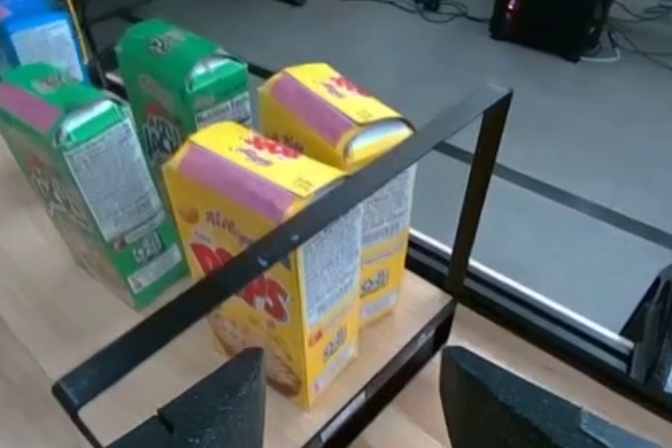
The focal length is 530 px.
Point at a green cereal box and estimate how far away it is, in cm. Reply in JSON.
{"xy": [65, 124], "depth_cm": 23.0}
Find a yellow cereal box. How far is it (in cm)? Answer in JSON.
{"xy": [244, 181], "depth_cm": 19.2}
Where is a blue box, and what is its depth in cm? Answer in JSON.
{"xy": [21, 28], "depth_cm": 32.3}
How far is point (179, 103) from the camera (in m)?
0.271
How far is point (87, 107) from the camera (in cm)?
23.6
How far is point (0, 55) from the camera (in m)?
0.333
